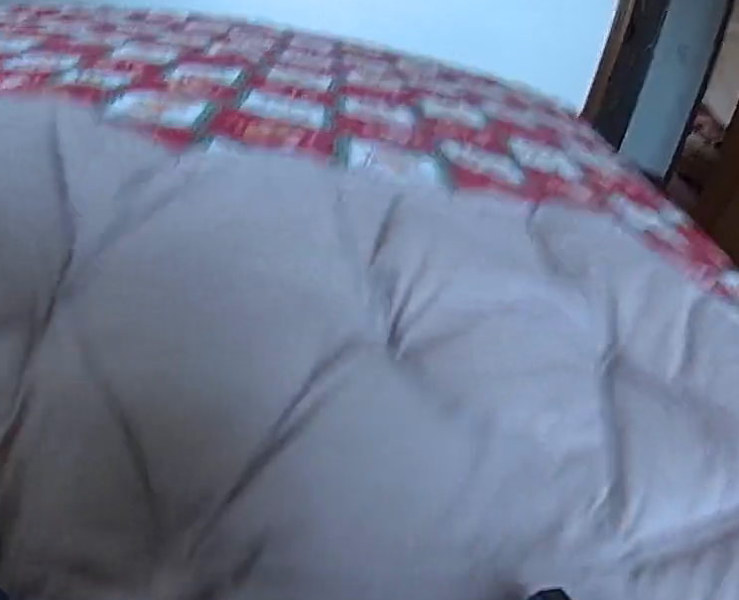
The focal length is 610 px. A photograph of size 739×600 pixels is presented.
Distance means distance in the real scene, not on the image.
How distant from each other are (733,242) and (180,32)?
2.330 metres

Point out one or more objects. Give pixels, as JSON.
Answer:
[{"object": "garment", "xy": [181, 357]}, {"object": "bedspread", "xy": [325, 78]}]

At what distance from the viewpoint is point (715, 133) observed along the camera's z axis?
3.767 m

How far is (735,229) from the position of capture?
228.6 centimetres

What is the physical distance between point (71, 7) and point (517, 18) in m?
1.553

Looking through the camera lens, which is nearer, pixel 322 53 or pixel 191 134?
pixel 191 134

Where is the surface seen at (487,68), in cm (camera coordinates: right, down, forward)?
(46.1, -87.3, 213.2)

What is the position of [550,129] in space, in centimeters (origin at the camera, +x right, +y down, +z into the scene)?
(27.2, -26.0, 85.3)

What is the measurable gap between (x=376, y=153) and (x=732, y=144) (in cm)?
256.6

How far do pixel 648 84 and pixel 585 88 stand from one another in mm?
2015

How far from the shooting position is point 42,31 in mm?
777

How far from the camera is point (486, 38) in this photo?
2.068 meters

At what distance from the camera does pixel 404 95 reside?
771 mm

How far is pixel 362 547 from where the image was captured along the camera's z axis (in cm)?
12.2

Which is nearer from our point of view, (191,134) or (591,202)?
(191,134)

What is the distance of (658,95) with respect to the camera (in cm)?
374.2

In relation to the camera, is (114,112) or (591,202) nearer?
(114,112)

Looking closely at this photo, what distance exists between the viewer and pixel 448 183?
477 mm
